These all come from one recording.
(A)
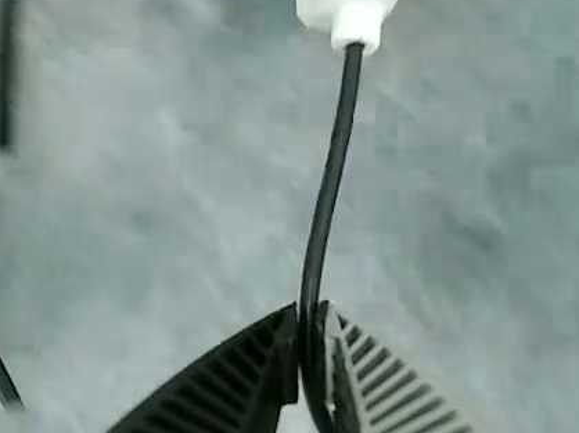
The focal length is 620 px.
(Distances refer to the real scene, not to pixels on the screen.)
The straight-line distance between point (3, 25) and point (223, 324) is 10.3 centimetres.
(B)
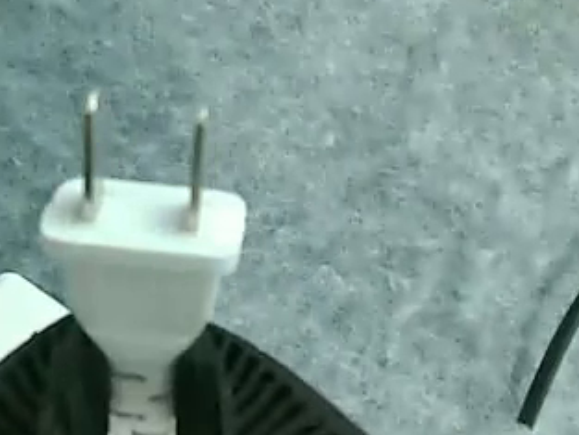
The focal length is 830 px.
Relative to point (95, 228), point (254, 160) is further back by 11.4 centimetres.
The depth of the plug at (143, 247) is 9.7 centimetres.
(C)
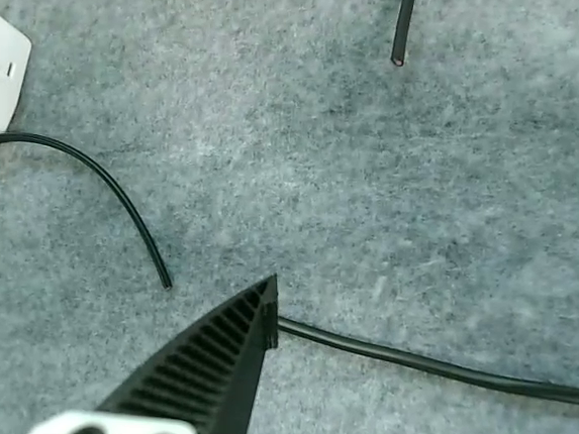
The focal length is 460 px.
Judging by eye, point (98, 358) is 19.1 centimetres from the camera.
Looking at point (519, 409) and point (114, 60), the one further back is point (114, 60).
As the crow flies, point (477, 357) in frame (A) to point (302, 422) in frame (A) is 6.2 centimetres.
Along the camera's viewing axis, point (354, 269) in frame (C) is 17.3 centimetres out.
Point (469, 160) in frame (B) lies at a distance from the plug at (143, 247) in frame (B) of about 14.3 centimetres.
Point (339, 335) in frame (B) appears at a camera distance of 20.6 centimetres.
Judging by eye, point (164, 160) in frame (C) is 19.5 centimetres from the camera.
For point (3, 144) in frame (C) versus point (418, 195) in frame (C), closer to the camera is point (418, 195) in frame (C).
